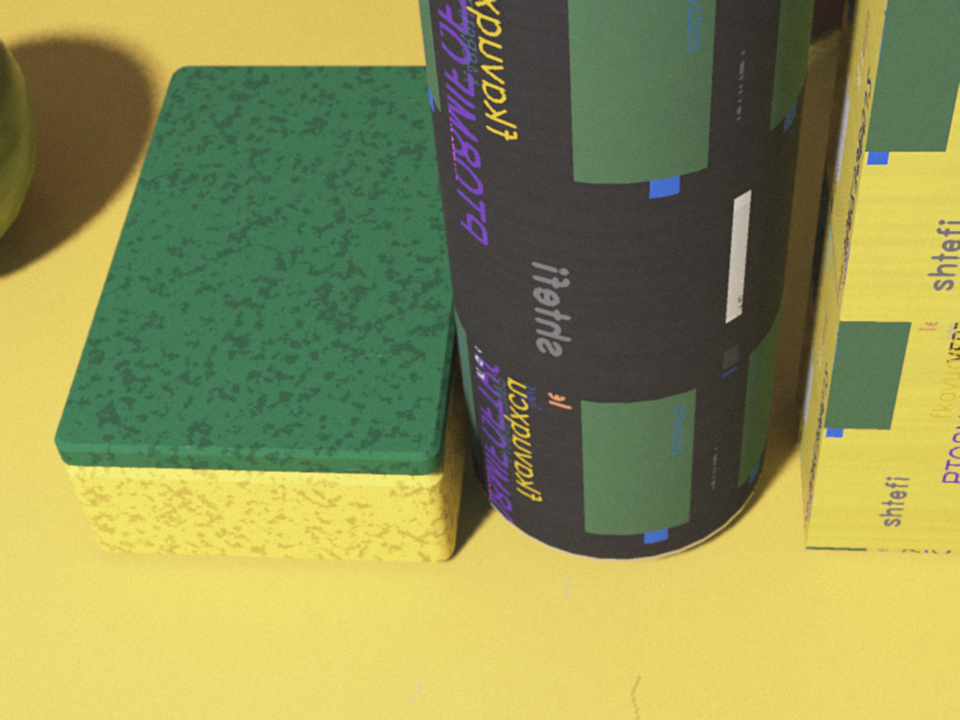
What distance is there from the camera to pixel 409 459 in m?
0.258

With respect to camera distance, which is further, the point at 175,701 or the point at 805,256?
the point at 805,256

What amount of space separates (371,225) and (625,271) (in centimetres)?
8.3

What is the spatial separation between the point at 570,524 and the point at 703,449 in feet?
0.090

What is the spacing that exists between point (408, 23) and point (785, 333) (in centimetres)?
12.9

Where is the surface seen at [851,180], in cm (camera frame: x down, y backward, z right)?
(-2.5, -22.3, 5.1)

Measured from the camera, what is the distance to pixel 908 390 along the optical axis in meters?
0.244

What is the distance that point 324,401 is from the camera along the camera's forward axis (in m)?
0.266

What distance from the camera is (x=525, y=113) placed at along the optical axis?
204 millimetres

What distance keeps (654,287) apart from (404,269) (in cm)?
7.2

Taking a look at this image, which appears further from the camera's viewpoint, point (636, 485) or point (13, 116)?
point (13, 116)

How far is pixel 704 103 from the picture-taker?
0.201m

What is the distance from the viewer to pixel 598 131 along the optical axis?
0.664 ft

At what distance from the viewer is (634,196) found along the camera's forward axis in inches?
8.29

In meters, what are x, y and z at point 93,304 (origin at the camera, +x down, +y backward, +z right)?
(-0.011, -0.329, -0.079)

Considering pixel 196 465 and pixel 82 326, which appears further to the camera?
pixel 82 326

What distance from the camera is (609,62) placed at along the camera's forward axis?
0.637 ft
